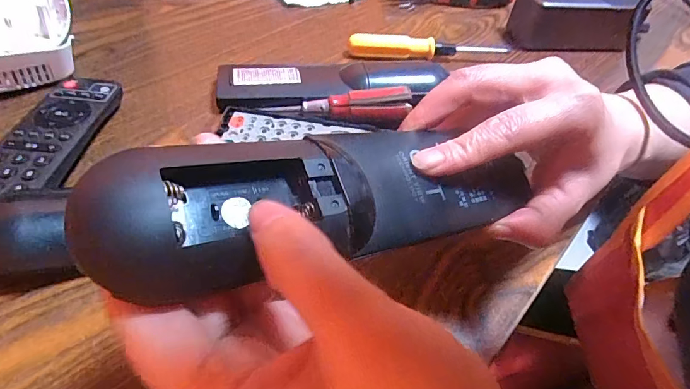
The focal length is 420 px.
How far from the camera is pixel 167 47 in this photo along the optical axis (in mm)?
395

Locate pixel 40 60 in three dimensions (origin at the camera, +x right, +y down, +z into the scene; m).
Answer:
(-0.227, -0.099, 0.316)

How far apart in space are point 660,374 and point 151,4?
51.3cm

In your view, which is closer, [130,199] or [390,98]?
[130,199]

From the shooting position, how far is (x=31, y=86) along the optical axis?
32.8 cm

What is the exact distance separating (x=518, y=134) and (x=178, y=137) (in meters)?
0.236

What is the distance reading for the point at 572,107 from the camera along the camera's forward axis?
0.590 ft

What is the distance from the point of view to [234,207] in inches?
5.24

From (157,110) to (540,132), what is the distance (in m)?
0.275

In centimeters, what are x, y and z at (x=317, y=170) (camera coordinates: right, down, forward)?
(-0.9, -0.8, 14.6)

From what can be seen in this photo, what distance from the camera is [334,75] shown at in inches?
14.18

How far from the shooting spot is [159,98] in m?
0.341

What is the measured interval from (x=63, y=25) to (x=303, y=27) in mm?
216

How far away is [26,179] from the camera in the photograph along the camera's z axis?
0.240 metres

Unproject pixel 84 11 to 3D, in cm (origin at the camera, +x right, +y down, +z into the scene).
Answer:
(-25.5, -17.9, 41.7)

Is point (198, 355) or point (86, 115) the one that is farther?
point (86, 115)

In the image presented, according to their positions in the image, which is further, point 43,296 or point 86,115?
point 86,115

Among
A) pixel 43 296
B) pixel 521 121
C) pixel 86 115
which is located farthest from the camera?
pixel 86 115

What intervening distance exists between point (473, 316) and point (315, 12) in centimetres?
37.3

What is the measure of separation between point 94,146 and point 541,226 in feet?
0.938

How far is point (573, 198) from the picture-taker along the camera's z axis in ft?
0.665

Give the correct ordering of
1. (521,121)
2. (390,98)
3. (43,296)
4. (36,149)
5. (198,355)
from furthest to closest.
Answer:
(390,98), (36,149), (43,296), (521,121), (198,355)

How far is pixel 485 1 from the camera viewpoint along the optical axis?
515 mm
